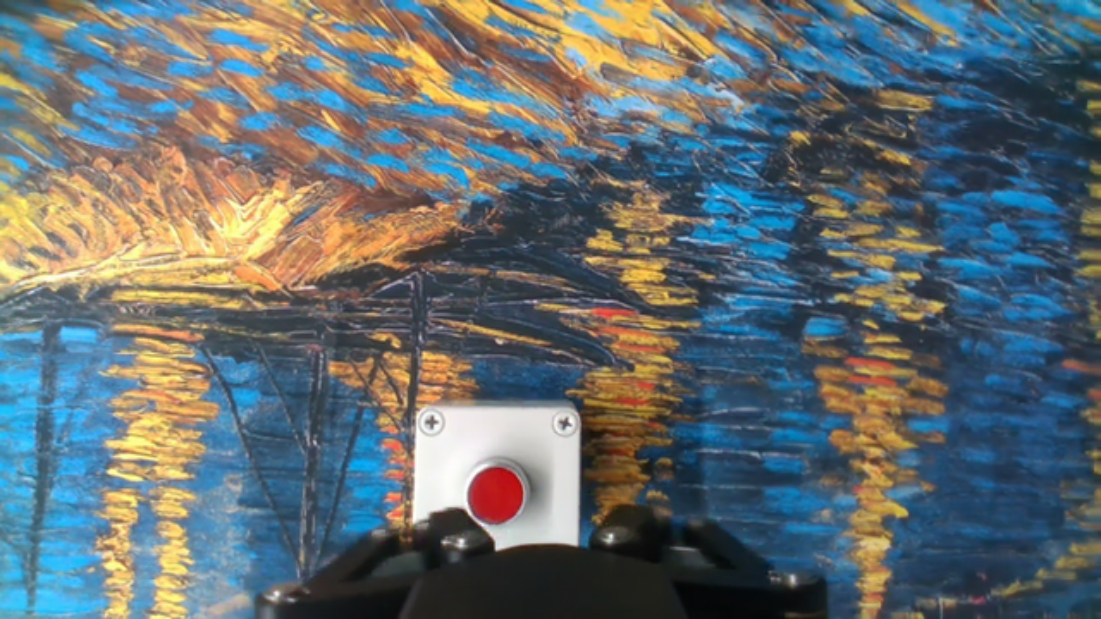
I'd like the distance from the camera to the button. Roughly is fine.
Roughly 31 centimeters.
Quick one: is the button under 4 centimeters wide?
yes
